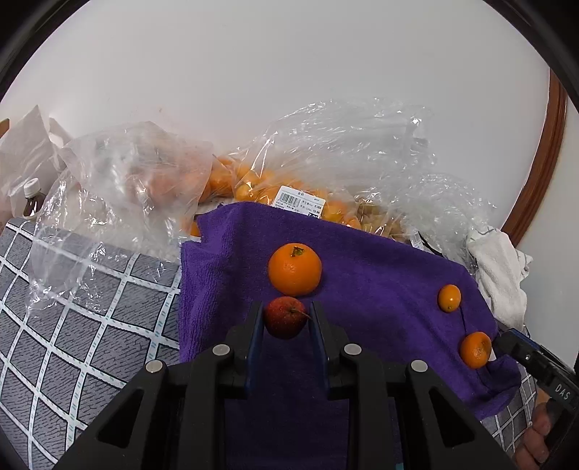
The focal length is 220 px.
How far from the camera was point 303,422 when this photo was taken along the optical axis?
4.06 inches

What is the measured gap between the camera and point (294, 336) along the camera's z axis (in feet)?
0.376

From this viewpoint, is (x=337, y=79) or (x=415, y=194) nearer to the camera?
(x=337, y=79)

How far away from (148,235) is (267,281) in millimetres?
109

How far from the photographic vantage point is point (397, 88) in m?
0.248

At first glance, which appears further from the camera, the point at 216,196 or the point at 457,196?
the point at 457,196

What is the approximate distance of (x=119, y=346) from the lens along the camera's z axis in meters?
0.102

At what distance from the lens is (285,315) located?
11.1 cm

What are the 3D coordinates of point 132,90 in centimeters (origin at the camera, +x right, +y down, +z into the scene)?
(-24.9, -26.0, 22.4)

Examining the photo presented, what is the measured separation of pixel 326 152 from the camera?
0.280 metres

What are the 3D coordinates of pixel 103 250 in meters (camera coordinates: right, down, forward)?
(-0.154, -0.001, 0.142)

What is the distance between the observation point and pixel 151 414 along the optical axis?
0.042 m

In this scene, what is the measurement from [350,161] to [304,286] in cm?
21.4

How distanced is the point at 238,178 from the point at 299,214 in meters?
0.104

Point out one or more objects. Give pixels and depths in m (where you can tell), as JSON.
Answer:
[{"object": "purple towel", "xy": [380, 289], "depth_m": 0.215}, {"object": "grey checked cover", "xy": [72, 307]}, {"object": "small red fruit", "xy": [285, 317], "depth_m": 0.111}, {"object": "mandarin", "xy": [294, 268], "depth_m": 0.161}, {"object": "small oval fruit", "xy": [449, 297], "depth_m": 0.205}]

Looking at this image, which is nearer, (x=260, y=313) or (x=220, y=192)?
(x=260, y=313)

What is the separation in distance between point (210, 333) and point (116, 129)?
24.8 centimetres

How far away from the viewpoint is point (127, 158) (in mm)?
166
